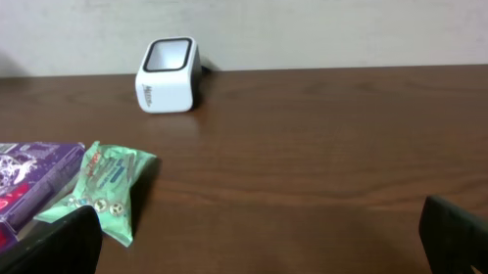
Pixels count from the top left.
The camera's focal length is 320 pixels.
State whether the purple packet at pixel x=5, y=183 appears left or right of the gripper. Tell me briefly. To reach the purple packet at pixel x=5, y=183, the hand has to go left.
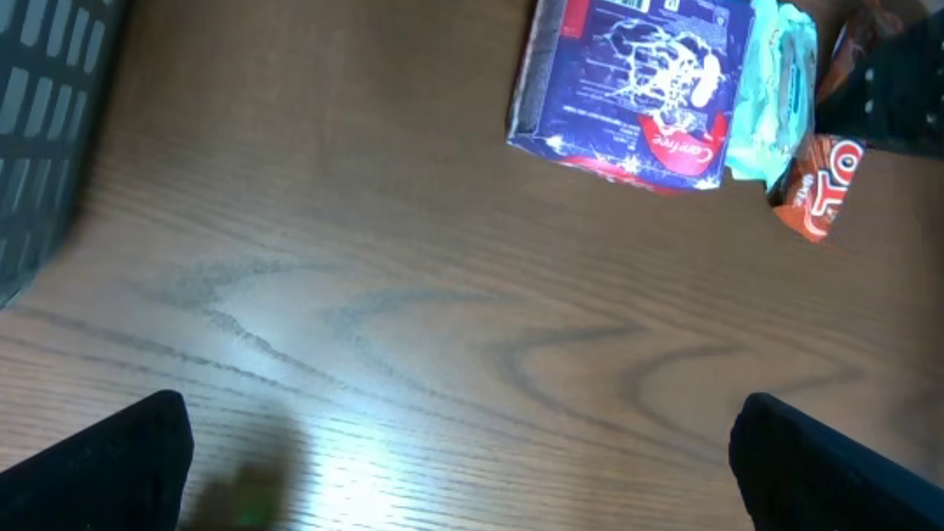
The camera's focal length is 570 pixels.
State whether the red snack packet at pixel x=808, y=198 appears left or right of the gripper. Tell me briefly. To reach the red snack packet at pixel x=808, y=198, the hand has to go right.
